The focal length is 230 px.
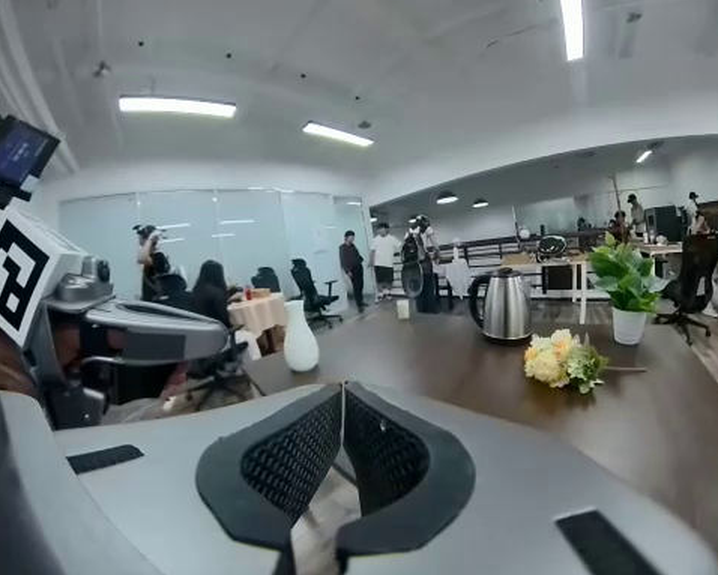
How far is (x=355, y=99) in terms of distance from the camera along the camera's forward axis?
116.58 inches

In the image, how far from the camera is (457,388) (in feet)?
1.500

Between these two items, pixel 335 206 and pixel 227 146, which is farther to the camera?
pixel 335 206

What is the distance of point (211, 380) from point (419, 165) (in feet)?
14.293

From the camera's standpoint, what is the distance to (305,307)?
334.9cm

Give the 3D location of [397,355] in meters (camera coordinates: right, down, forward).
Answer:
(0.115, 0.202, 0.666)

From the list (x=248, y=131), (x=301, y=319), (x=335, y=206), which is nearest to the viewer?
(x=301, y=319)

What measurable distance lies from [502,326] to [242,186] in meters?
3.613

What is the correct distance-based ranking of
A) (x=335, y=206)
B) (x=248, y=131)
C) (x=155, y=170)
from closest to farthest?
(x=155, y=170) < (x=248, y=131) < (x=335, y=206)

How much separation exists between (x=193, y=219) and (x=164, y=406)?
2.296 metres

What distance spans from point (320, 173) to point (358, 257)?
177.4 centimetres

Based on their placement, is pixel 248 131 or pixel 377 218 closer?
pixel 248 131

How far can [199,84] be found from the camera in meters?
1.802

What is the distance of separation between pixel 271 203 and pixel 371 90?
7.869 ft

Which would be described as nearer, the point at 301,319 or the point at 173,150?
the point at 301,319

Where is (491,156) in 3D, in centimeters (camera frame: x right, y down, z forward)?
(201.6, -191.4, 286.0)

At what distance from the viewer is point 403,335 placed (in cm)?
81.9

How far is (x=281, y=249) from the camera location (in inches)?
135.95

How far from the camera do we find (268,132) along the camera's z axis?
3172mm

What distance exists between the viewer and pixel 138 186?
2000mm

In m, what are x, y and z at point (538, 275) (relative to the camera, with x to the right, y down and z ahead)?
(2.768, -0.153, 3.042)

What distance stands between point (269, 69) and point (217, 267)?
8.420 feet

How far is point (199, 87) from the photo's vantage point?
1.840 meters
